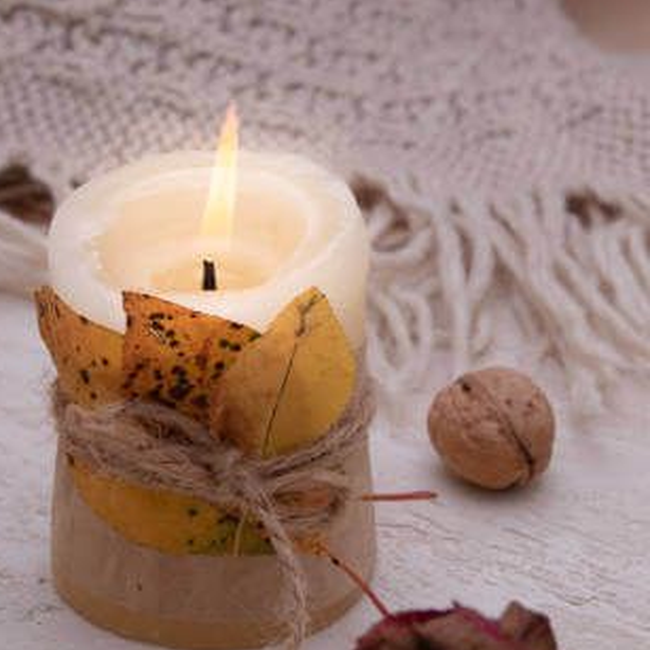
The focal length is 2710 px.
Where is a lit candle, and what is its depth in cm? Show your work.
Location: (219, 229)
Edge pixels: (49, 238), (367, 238)
Span in pixels = 367 - 49 = 318 px
Real span ≈ 7.7 cm
Depth = focal length × real span / span in pixels = 2710 × 7.7 / 318 = 65.6 cm
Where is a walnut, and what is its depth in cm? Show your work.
Location: (492, 428)
Edge pixels: (432, 401), (549, 454)
Span in pixels = √((549 - 432)² + (454 - 401)²) = 128 px
Real span ≈ 3.4 cm
Depth = focal length × real span / span in pixels = 2710 × 3.4 / 128 = 72.0 cm
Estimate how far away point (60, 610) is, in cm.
66.7
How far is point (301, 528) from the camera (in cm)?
63.0
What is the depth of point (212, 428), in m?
0.620
